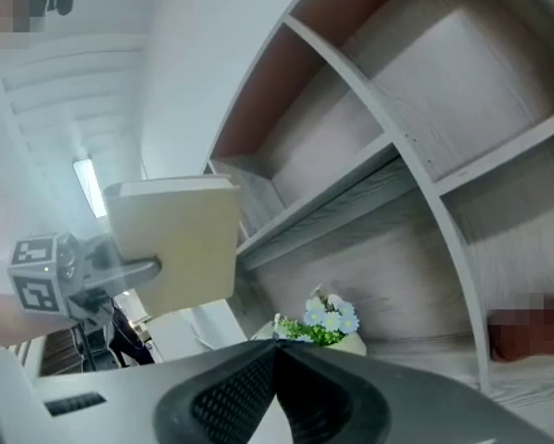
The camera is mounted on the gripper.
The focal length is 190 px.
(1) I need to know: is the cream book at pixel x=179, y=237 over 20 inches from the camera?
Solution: No
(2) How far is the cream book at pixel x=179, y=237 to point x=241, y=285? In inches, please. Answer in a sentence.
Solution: The distance separating the cream book at pixel x=179, y=237 and point x=241, y=285 is roughly 18.6 inches.
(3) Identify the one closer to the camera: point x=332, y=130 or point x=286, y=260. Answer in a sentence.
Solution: When point x=332, y=130 and point x=286, y=260 are compared by distance to the camera, the closer is point x=332, y=130.
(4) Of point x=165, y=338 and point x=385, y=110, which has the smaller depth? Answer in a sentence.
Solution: In this photo, of point x=165, y=338 and point x=385, y=110, the one closer to the camera is point x=385, y=110.
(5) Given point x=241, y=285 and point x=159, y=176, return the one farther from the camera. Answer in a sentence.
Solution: Depth comparison of point x=241, y=285 and point x=159, y=176: the farther is point x=159, y=176.
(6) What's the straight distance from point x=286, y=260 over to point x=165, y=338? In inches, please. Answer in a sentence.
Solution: Measured point to point, point x=286, y=260 and point x=165, y=338 are 52.4 inches apart.
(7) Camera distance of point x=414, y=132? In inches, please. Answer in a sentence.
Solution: In camera coordinates, point x=414, y=132 has a depth of 9.7 inches.
